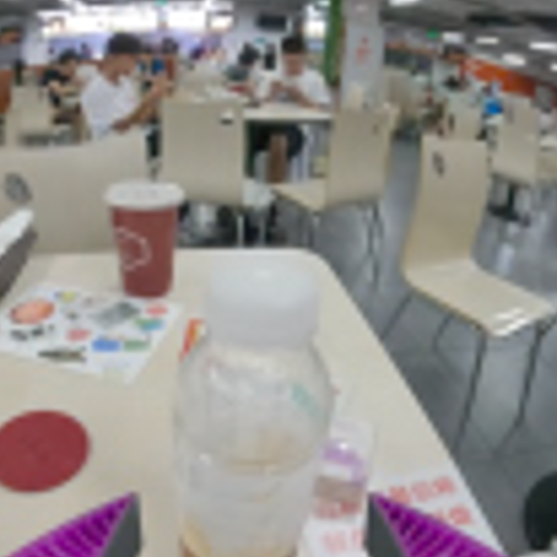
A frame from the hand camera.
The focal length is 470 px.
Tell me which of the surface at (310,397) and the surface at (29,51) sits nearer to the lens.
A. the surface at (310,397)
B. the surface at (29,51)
A
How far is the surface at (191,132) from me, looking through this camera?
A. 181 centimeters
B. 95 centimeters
A
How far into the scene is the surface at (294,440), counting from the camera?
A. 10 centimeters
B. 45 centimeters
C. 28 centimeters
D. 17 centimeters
D
